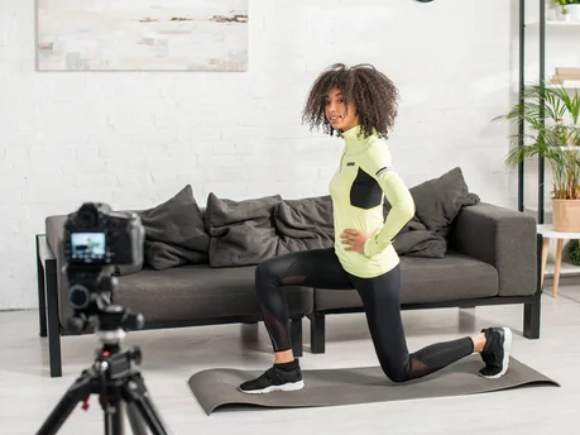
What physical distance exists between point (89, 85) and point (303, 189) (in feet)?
4.25

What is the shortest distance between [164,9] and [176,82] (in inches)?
15.3

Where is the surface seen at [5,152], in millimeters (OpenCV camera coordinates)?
(-1479, -339, 5504)

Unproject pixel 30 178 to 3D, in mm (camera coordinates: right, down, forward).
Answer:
(-1360, -202, 5551)

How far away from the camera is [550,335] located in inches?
198

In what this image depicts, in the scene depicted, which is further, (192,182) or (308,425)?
(192,182)

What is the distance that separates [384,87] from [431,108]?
6.83ft

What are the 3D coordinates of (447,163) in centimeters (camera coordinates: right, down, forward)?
(91, -31, 606)

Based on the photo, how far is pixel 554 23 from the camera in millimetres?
5827

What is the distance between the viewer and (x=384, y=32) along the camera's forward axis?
232 inches

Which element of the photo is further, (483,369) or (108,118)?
(108,118)

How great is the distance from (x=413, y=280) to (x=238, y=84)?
5.43 ft

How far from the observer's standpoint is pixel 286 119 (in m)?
5.80

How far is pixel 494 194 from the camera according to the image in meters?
6.17

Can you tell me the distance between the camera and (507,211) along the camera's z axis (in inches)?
197

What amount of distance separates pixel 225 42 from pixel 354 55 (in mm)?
739

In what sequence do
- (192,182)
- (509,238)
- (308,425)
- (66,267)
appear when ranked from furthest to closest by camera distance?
(192,182) → (509,238) → (308,425) → (66,267)

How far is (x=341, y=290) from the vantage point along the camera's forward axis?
4.43m

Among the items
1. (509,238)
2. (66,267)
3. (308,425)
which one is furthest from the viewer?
(509,238)

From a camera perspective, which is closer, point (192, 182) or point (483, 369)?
point (483, 369)

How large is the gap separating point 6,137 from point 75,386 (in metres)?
3.46

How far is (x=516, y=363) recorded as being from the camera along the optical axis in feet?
14.6

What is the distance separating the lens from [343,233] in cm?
401
